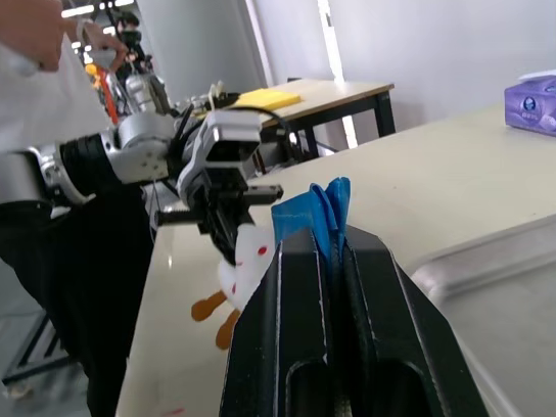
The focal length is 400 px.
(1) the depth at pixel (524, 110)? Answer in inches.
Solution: about 23.2 inches
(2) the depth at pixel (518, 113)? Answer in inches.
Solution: about 23.7 inches
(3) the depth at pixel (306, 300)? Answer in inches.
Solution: about 2.6 inches
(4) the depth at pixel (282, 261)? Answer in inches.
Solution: about 2.9 inches
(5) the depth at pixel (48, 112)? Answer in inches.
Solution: about 26.9 inches
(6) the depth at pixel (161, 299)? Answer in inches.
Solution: about 16.2 inches
